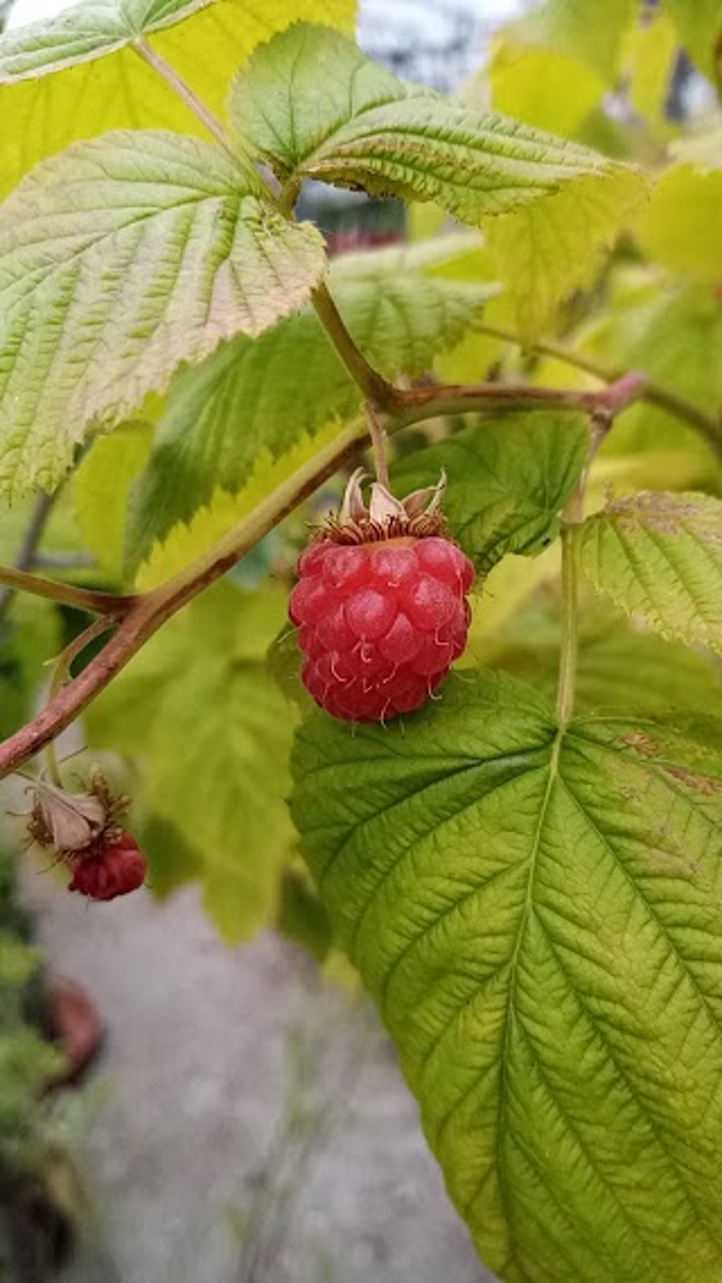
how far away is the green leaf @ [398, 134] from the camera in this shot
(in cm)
19.6 cm or so.

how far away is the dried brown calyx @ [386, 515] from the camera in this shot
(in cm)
19.4 cm or so.

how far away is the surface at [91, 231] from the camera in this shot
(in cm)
19.2 cm or so.

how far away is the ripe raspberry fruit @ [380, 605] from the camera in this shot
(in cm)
18.6 cm or so.

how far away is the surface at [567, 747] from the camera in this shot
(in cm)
20.9 cm or so.

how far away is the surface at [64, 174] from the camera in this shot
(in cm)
19.6 cm or so.

